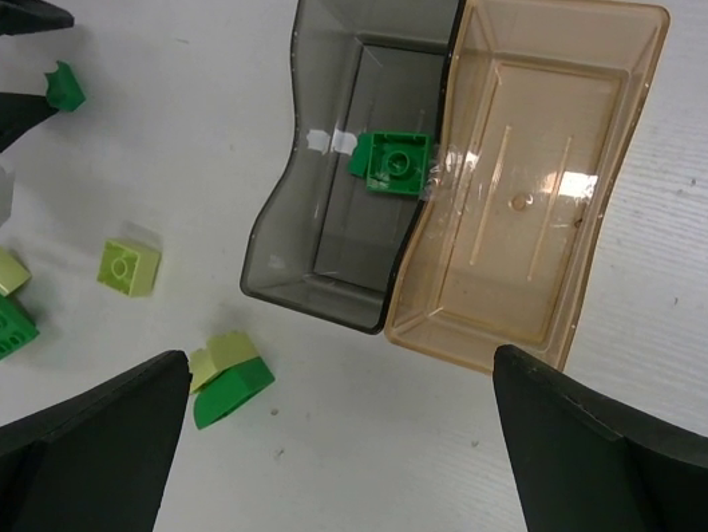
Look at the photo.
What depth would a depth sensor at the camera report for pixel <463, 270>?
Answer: 0.298 m
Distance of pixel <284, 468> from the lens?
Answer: 0.342 m
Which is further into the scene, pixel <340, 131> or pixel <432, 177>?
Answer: pixel <340, 131>
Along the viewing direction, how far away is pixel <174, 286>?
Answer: 0.367 m
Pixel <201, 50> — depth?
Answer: 0.352 m
